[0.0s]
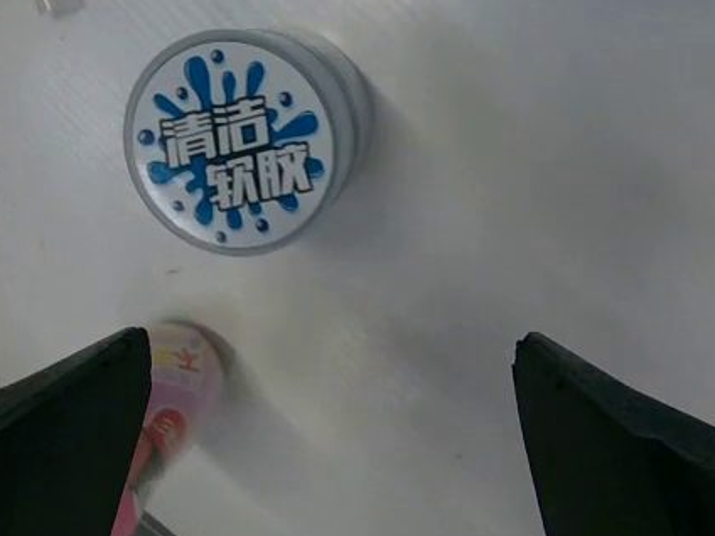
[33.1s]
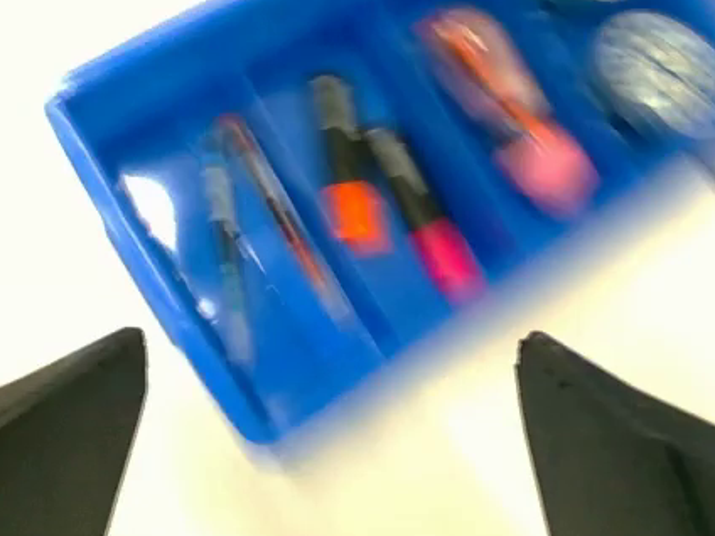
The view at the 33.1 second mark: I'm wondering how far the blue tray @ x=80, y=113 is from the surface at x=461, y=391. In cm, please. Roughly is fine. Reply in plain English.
~27 cm
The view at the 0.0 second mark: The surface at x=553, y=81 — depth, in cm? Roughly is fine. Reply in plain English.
About 23 cm.
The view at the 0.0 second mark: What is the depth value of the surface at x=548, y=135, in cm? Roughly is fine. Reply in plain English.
Close to 24 cm.
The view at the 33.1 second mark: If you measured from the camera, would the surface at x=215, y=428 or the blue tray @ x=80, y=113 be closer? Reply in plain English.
The blue tray @ x=80, y=113.
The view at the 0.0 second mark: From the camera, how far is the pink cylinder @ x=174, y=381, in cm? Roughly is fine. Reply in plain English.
Maybe 25 cm.
